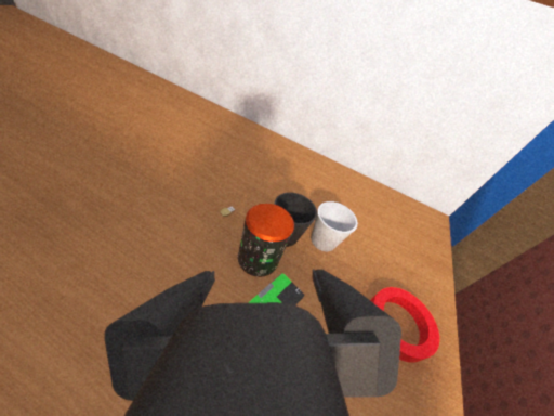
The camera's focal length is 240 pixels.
The distance from the camera to the can at <264, 238> is 0.33 m.
Depth comparison of point <192, 133> and the cup at <298, 212>: the farther is point <192, 133>.
In camera coordinates, the card at <279, 291> has a depth of 0.40 m.
As for the plug at <226, 211> and point <398, 156>, the farther away is point <398, 156>.
Along the optical axis, point <429, 129> lies beyond point <12, 411> by 0.36 m.
